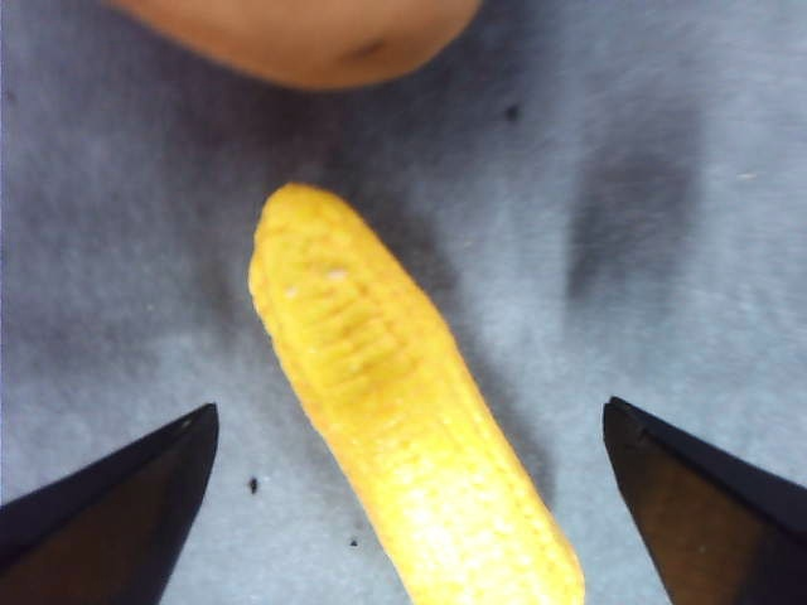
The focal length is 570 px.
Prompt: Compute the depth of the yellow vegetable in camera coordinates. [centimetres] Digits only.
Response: 12.4

